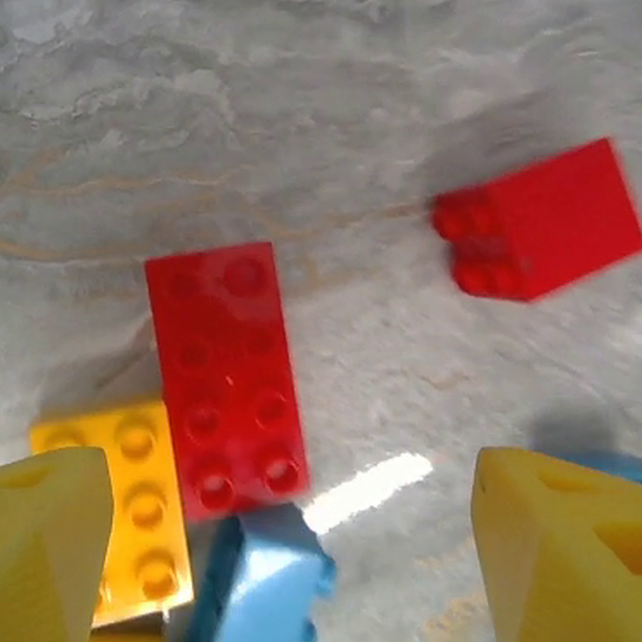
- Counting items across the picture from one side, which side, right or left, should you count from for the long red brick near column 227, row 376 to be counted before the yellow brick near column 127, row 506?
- Right
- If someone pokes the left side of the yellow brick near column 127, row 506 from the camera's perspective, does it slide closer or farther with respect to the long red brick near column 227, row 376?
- Closer
